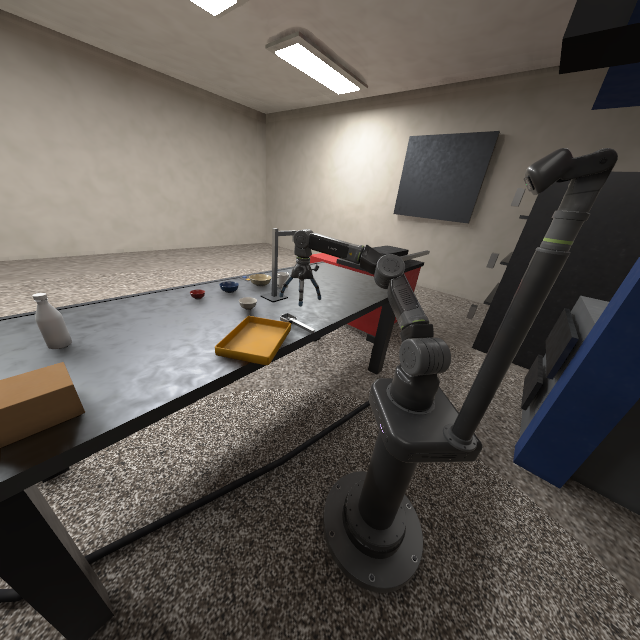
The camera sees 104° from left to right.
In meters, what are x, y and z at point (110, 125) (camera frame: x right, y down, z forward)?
(-3.798, -3.526, 4.480)

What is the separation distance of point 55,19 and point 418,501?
22.920 feet

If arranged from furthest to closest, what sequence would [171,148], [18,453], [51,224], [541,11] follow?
1. [171,148]
2. [51,224]
3. [541,11]
4. [18,453]

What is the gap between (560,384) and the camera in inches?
56.23

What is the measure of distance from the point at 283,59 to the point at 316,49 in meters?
0.633

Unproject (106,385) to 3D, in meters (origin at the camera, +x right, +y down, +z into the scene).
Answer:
(-0.661, 0.203, 0.765)

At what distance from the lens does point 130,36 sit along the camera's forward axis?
3.647 m

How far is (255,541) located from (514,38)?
5.242m

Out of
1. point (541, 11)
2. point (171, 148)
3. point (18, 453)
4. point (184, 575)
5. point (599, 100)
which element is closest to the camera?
point (18, 453)

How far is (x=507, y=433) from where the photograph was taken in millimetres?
1847

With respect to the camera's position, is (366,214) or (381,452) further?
(366,214)

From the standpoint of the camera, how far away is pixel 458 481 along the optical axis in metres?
1.479

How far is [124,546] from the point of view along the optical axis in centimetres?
107.2

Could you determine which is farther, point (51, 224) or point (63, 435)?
point (51, 224)

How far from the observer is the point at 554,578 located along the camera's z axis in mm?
1117

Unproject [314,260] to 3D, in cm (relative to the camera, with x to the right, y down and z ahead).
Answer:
(-9.3, -100.9, 419.0)

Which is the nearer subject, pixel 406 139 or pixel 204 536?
pixel 204 536

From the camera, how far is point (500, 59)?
10.660ft

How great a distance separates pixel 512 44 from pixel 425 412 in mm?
4612

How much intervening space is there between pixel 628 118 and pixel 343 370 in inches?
183.14

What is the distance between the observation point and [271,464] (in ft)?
4.631

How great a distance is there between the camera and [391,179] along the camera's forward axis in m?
4.972

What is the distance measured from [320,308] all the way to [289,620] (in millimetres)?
1319
